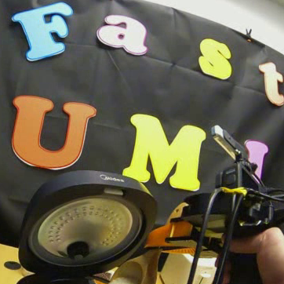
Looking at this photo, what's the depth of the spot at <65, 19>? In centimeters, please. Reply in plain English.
From the lens, the spot at <65, 19> is about 91.6cm away.
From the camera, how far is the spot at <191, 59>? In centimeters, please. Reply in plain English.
From the viewpoint of this photo, the spot at <191, 59> is 105.6cm away.
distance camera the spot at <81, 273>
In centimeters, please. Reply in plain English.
The spot at <81, 273> appears at a camera distance of 40.2cm.
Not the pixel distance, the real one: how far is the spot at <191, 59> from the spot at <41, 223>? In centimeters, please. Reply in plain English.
A string stretched from the spot at <191, 59> to the spot at <41, 223> would measure 99.4cm.
